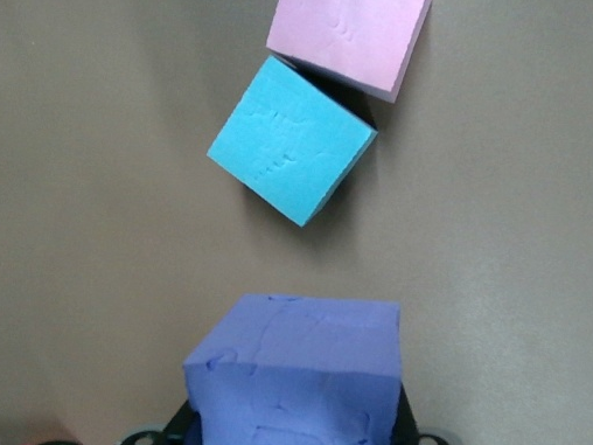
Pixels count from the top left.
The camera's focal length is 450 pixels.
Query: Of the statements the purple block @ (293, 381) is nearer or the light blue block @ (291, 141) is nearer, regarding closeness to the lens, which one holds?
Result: the purple block is nearer
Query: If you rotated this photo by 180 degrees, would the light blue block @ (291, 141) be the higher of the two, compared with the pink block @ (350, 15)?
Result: yes
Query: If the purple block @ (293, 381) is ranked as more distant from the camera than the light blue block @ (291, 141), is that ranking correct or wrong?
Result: wrong
